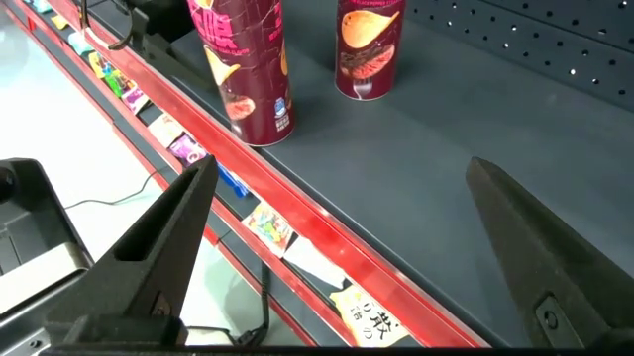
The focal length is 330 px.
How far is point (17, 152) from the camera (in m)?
1.538
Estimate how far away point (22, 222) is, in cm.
44.1
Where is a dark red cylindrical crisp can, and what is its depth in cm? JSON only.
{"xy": [239, 24], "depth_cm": 20.4}
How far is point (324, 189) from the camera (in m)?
0.285
